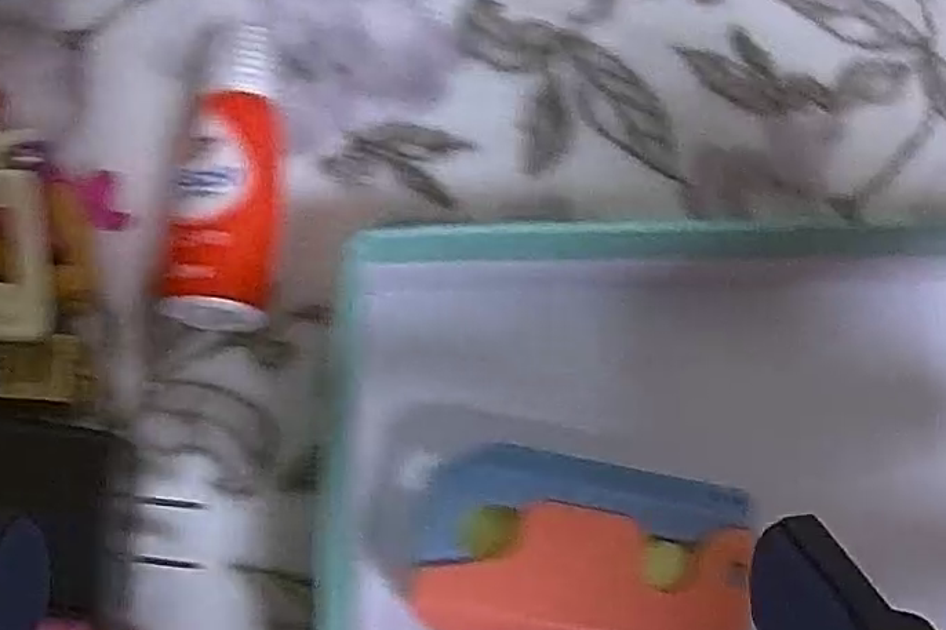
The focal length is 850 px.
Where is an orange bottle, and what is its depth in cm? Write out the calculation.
Position in the image: (226, 196)
Edge pixels: (177, 168), (281, 183)
Size in pixels = √((281 - 177)² + (183 - 168)²) = 105 px
Actual size ≈ 2.4 cm
Distance from the camera = focal length × actual size / size in pixels = 850 × 2.4 / 105 = 19.4 cm
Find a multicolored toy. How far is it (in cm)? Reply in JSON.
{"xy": [556, 557], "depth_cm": 15.4}
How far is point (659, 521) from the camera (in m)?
0.158
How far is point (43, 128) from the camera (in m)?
0.209
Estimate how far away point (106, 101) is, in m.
0.212
